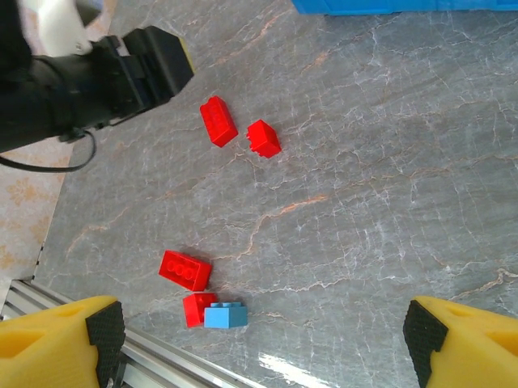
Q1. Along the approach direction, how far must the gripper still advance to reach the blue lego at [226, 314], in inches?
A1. 6.3

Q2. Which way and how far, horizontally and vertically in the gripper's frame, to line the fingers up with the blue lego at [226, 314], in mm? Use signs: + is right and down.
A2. [-36, 174]

